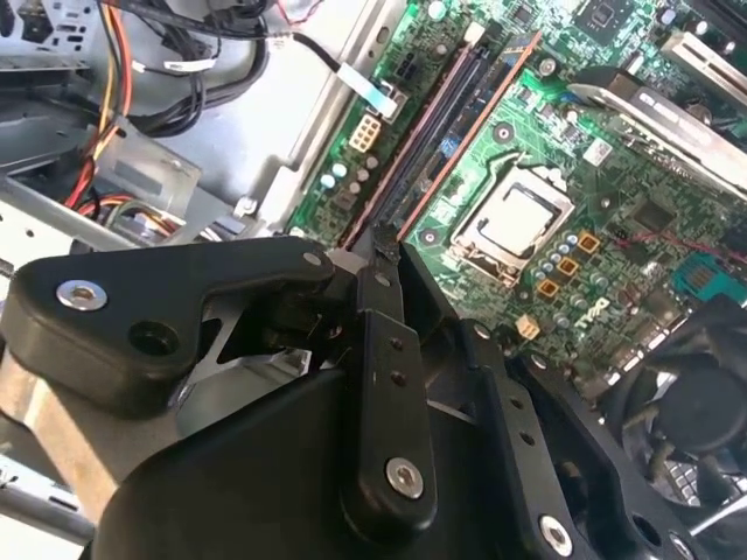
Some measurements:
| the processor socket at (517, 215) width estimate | 49 millimetres |
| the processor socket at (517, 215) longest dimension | 72 millimetres |
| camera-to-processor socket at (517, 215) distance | 278 millimetres |
